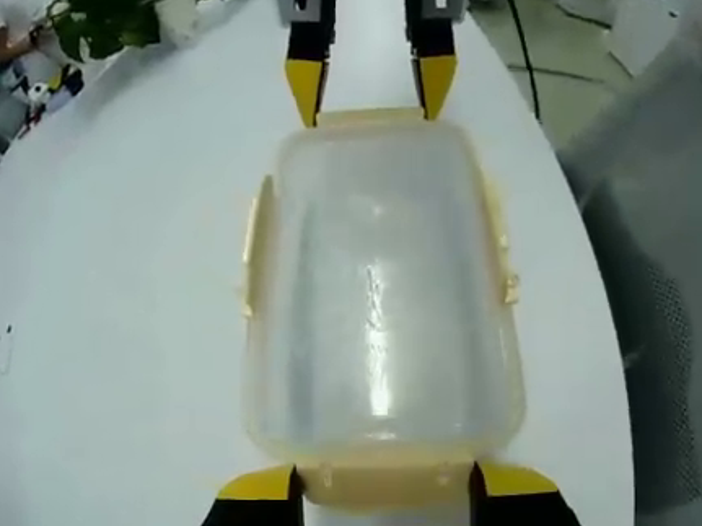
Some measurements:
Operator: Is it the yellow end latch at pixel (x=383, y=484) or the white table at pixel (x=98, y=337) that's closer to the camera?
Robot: yellow end latch
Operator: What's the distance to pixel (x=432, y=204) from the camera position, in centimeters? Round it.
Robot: 23
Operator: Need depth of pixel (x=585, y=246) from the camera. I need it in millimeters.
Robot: 213
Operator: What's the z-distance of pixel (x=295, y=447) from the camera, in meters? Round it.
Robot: 0.17
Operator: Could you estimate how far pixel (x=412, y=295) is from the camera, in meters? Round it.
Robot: 0.20
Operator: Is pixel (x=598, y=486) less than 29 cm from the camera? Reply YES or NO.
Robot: YES
